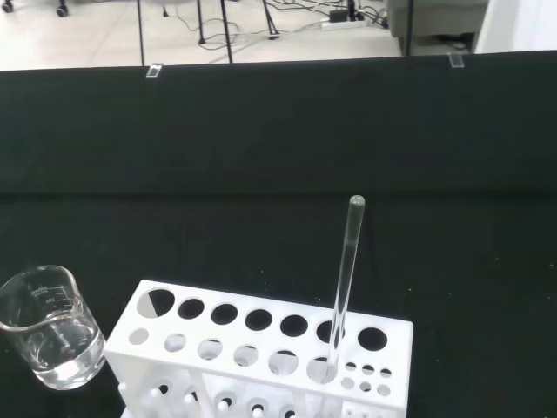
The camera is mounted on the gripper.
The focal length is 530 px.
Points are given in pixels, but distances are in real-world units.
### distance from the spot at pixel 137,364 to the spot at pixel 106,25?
Approximately 278.3 cm.

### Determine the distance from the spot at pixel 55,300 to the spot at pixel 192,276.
Approximately 13.7 cm.

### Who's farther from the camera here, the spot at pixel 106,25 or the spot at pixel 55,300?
The spot at pixel 106,25.

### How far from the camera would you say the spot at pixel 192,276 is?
Approximately 56.7 cm.

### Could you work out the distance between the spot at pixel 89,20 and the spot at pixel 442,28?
Approximately 185.4 cm.

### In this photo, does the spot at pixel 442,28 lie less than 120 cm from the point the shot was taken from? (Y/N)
N.

